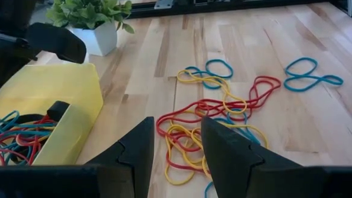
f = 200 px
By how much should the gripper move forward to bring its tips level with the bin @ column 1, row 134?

5.2 inches

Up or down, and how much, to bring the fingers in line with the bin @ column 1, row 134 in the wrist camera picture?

Down: 3.6 inches

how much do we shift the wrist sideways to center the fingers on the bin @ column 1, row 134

Left: 9.0 inches

